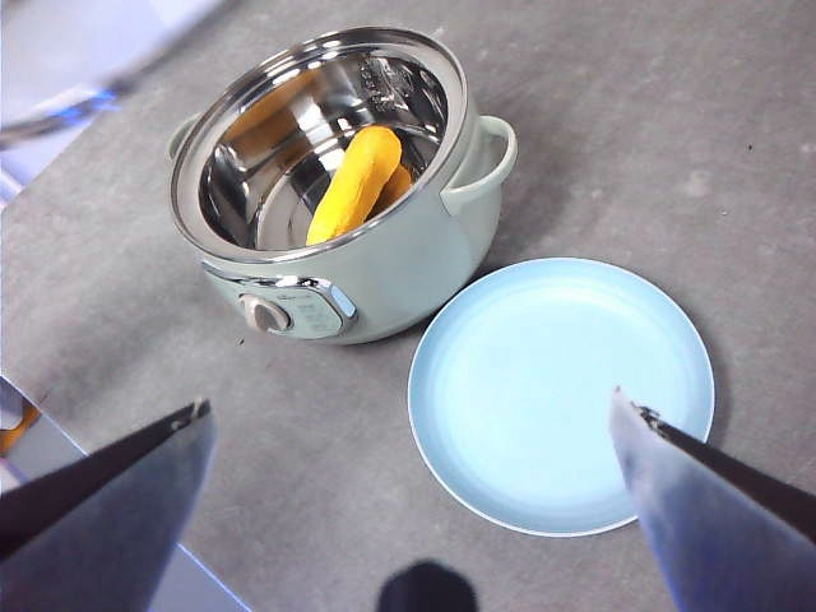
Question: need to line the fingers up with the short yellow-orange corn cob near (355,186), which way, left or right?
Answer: left

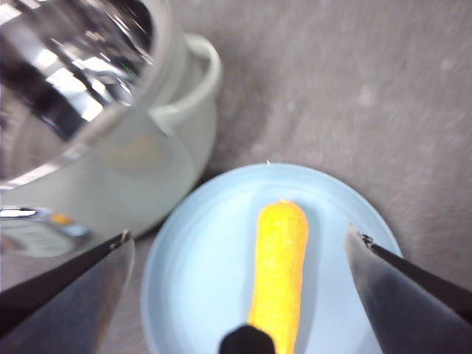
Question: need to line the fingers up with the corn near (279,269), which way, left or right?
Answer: right

